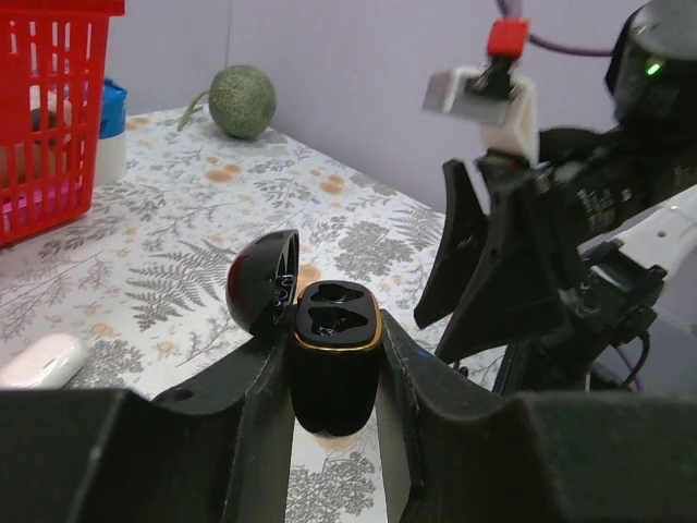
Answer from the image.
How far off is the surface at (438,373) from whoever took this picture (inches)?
3.5 in

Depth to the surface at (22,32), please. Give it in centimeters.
32.2 cm

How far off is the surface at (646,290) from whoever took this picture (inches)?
15.7 in

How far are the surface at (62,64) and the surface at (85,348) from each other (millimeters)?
246 mm

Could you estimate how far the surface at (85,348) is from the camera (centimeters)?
33.7 cm

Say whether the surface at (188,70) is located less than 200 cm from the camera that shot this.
Yes

